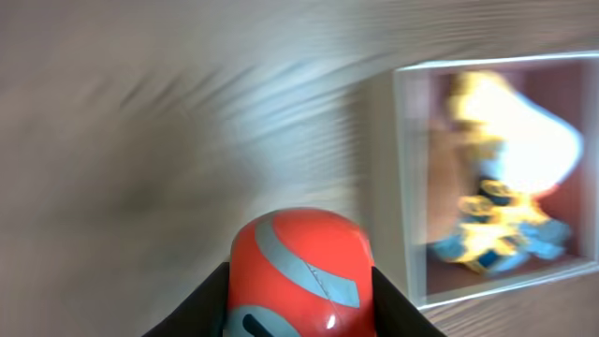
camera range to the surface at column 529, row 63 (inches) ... 10.2
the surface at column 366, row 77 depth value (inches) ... 11.9
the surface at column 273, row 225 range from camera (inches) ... 3.3
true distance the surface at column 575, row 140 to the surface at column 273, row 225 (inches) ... 12.7
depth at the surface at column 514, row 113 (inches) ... 11.0
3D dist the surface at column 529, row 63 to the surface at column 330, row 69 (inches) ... 6.8
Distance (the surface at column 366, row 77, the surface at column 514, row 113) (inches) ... 5.6
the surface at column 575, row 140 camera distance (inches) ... 10.8
